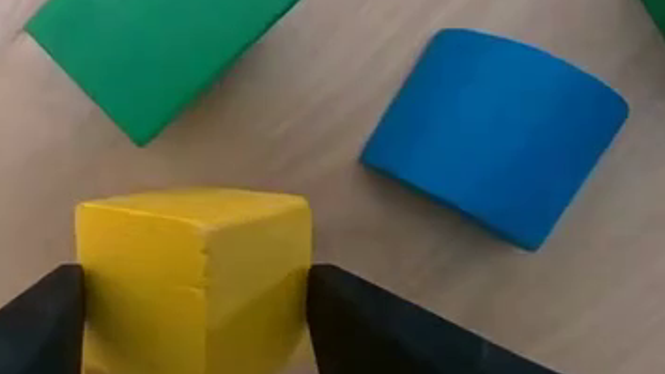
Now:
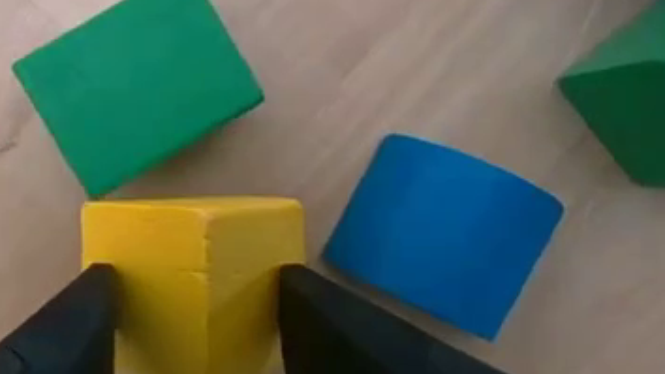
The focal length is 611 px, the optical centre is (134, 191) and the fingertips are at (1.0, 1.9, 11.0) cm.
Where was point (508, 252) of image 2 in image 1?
[568, 154]
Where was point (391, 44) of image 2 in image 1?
out of view
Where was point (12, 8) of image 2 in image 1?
out of view
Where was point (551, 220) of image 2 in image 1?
[614, 122]
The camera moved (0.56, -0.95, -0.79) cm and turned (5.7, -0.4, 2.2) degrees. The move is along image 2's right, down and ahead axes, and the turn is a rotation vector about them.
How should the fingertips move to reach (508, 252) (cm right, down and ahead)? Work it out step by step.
Match in image 1: (568, 154)
Lens distortion: small
Corrected for the turn = (568, 154) rotated by (-5.7, 0.4, -2.2) degrees = (573, 198)
Disparity in x = 573 − 508 = 65 px
Pixels from centre = 573 − 134 = 439 px
Depth = (focal length × move right − pixels from centre × move ahead) ÷ disparity = (611 × 0.56 − 439 × (-0.79)) ÷ 65 = (342.16 − (-346.81)) ÷ 65 = 688.97 ÷ 65 = 10.6 cm
Right of the camera = (x − centre x) × depth ÷ focal length = (508 − 134) × 10.6 ÷ 611 = 6.5 cm
Down from the camera = (y − centre y) × depth ÷ focal length = (252 − 191) × 10.6 ÷ 611 = 1.1 cm
Offset = (right, down, depth) − fingertips = (6.5, 1.1, 10.6) − (1.0, 1.9, 11.0) = (5.5, -0.8, -0.4) cm
Would the fingertips close on that exact spot? no
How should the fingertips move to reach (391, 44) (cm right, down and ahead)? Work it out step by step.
Match in image 1: out of view, so can't triangulate
Estimated depth ≈ 12.4 cm
Right of the camera = (x − centre x) × depth ÷ focal length = (391 − 134) × 12.4 ÷ 611 = 5.2 cm
Down from the camera = (y − centre y) × depth ÷ focal length = (44 − 191) × 12.4 ÷ 611 = -3.0 cm
Offset = (right, down, depth) − fingertips = (5.2, -3.0, 12.4) − (1.0, 1.9, 11.0) = (4.2, -4.9, 1.4) cm
Would the fingertips close on that exact spot? no
